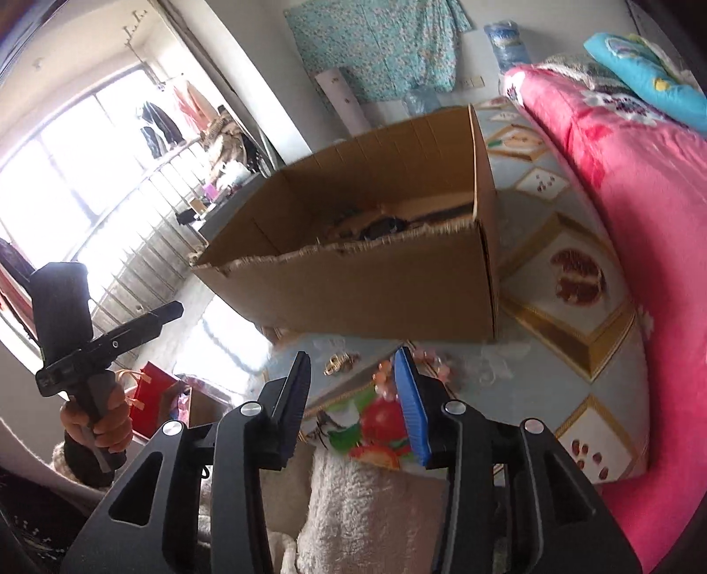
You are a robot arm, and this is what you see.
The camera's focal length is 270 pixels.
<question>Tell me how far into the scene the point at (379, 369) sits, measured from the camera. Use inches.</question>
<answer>8.5 in.</answer>
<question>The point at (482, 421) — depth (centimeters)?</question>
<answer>6.7 cm.</answer>
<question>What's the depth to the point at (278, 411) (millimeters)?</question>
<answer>79 mm.</answer>
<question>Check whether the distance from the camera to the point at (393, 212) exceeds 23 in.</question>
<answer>No.</answer>
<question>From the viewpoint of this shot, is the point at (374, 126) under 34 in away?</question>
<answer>No.</answer>
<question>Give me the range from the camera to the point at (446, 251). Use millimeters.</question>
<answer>121 mm.</answer>
